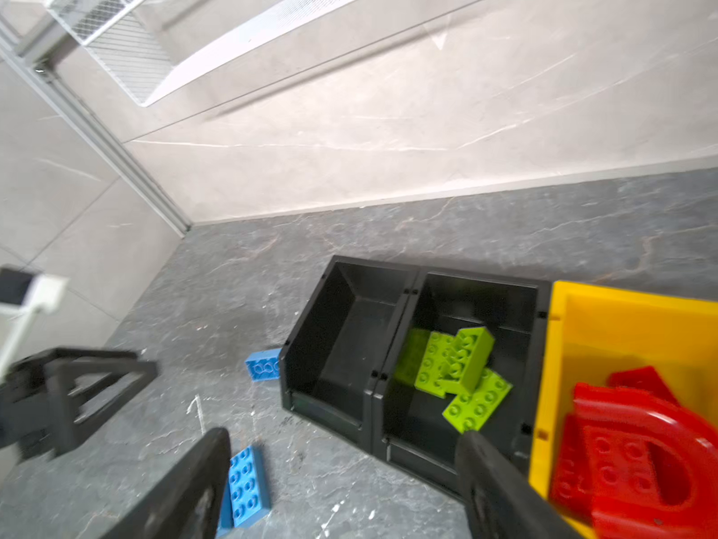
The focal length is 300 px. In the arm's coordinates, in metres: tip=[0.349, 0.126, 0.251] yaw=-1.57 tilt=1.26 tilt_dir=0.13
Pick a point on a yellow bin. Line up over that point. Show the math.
Yellow bin: at (631, 317)
Going straight down, the gripper lands at: (445, 529)
Gap right in the picture ≈ 0.179 m
Gap up in the picture ≈ 0.110 m
Picture right, in the arm's axes = (cos(yaw), sin(yaw)) = (cos(-1.57), sin(-1.57)) = (0.001, -1.000)
Picture up, in the arm's axes = (-sin(yaw), cos(yaw)) = (1.000, 0.001)
Move = gap right × picture right + gap up × picture up = 0.179 × (0.001, -1.000) + 0.110 × (1.000, 0.001) = (0.110, -0.179) m
New position = tip + move = (0.349, 0.126) + (0.110, -0.179) = (0.459, -0.053) m
Distance to move = √(0.110² + (-0.179)²) = 0.210 m
Lined up before moving (within 0.02 m)? 0.210 ≥ 0.02, so no
